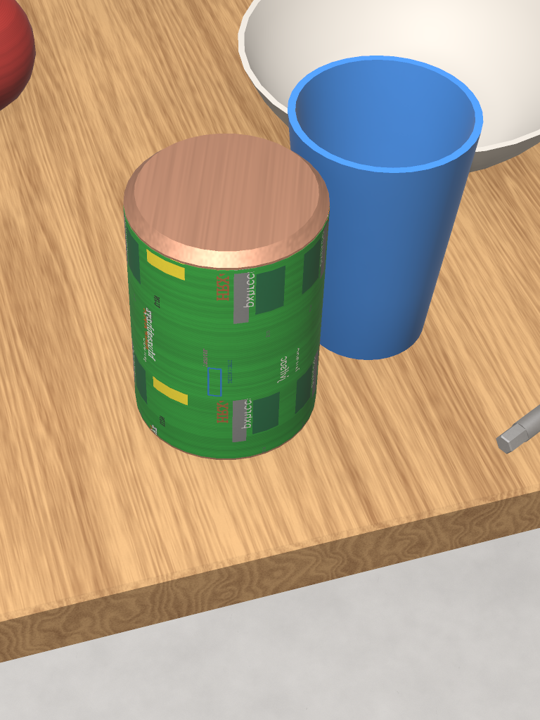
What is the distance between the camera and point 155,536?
1.746 ft

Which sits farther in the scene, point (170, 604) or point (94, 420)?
point (94, 420)

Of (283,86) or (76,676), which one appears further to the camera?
(76,676)

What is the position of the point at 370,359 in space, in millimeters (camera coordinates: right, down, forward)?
(43, 0, 599)

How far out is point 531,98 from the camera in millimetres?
707

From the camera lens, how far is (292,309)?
1.664 ft

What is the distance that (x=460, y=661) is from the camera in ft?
4.57

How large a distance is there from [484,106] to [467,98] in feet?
0.59

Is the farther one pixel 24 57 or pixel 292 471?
pixel 24 57

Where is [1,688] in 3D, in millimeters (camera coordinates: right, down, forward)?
(-259, 316, 1359)

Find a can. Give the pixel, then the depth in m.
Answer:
[226,292], 0.489 m

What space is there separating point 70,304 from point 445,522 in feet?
0.63

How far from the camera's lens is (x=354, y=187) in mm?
521

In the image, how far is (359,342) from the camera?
1.937 ft

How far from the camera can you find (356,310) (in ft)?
1.89

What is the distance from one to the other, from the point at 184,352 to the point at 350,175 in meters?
0.09

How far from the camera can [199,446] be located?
55.0 cm

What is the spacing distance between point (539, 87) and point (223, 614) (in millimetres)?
837
